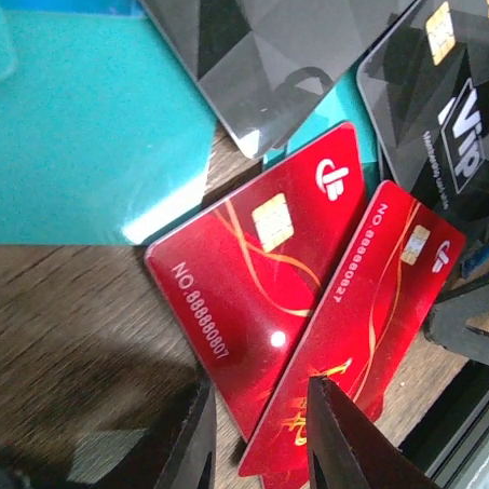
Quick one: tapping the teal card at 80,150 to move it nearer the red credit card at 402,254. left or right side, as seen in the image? left
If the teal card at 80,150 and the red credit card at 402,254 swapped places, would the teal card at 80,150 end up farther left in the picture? no
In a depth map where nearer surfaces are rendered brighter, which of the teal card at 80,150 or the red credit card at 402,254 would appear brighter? the teal card
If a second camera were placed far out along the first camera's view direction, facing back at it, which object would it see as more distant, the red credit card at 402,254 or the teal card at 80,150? the teal card
